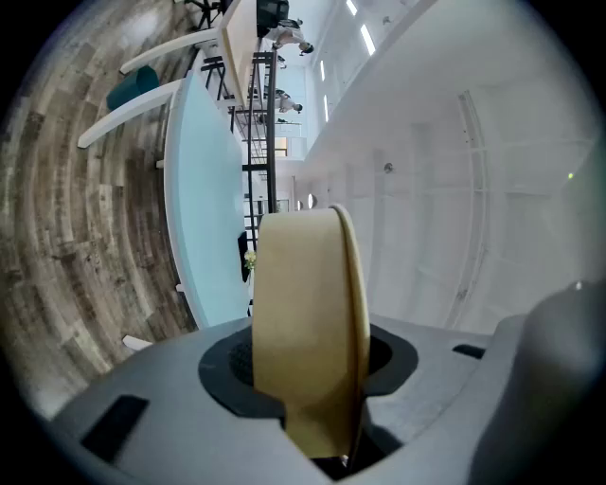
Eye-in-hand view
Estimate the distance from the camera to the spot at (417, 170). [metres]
2.39
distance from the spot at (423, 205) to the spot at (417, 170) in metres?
0.75
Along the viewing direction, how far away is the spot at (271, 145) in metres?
1.25
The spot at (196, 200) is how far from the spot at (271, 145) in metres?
1.15
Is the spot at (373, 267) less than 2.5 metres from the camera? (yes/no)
No
